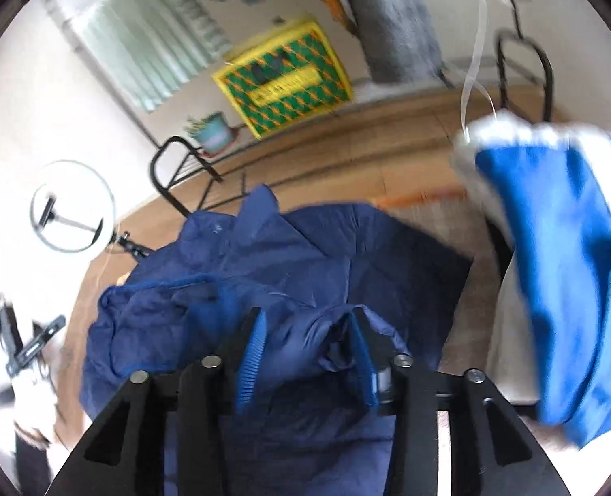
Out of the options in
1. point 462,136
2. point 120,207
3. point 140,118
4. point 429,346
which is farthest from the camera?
point 120,207

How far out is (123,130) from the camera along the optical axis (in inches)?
43.94

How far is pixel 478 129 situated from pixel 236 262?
294 mm

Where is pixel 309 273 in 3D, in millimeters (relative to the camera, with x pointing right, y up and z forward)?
(4, -24, 233)

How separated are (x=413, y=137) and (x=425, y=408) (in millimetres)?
894

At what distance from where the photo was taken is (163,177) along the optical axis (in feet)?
4.78

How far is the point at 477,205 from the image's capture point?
214 mm

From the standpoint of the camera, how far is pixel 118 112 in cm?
99.8

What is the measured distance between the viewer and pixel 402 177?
69.7cm

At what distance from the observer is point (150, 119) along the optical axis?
1.02m

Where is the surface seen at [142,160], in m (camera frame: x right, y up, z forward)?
(-1.102, 0.589, 1.331)

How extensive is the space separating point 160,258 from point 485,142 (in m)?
0.50

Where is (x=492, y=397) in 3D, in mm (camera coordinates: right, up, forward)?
(57, -46, 49)

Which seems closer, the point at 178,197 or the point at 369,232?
the point at 369,232

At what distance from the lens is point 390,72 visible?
396 mm

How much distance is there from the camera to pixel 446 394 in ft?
0.19

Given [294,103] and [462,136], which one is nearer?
[462,136]

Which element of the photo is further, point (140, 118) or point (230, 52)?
point (140, 118)

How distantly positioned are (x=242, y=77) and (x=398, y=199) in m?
0.57

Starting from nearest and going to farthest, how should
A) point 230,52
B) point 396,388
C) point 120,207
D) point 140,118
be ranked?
point 396,388, point 230,52, point 140,118, point 120,207

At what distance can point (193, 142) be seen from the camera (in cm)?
111.2

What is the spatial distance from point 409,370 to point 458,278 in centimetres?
12.2

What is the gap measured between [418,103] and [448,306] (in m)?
1.01
